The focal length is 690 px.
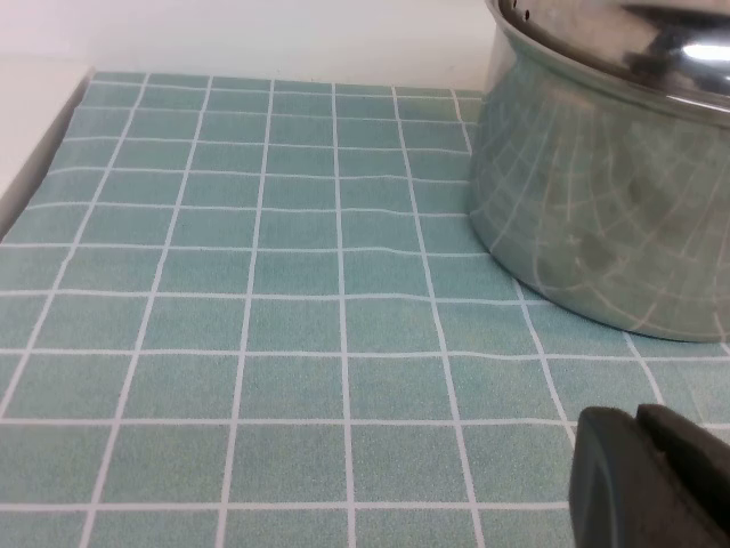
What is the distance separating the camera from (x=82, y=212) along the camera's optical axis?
0.396 m

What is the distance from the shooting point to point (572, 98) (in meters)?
0.299

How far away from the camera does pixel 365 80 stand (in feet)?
1.850

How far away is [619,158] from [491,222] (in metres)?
0.092

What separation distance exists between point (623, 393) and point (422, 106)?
0.300 m

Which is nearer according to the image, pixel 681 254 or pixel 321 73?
pixel 681 254

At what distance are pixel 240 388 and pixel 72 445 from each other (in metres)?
0.070

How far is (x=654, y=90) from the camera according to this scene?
0.276 metres

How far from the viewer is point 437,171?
0.467 metres

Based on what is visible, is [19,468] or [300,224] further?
[300,224]

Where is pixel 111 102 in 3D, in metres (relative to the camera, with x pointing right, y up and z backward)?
(-0.180, 0.131, -0.502)

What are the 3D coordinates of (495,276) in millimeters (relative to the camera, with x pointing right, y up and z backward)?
(75, 4, -382)

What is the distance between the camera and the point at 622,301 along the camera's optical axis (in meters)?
0.343

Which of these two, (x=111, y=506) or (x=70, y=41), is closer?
(x=111, y=506)

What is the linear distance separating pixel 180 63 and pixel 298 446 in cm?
37.3

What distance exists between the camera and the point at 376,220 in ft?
1.360

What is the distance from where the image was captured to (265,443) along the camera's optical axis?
0.283 m

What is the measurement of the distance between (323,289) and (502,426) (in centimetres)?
11.7

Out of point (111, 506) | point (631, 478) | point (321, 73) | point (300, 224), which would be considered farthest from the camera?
point (321, 73)

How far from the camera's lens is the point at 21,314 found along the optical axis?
32.9 centimetres

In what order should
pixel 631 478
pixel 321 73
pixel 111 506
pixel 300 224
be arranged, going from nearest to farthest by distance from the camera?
pixel 631 478 → pixel 111 506 → pixel 300 224 → pixel 321 73

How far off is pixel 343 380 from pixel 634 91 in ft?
0.565

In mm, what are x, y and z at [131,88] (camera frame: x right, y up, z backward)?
(-172, 146, -522)
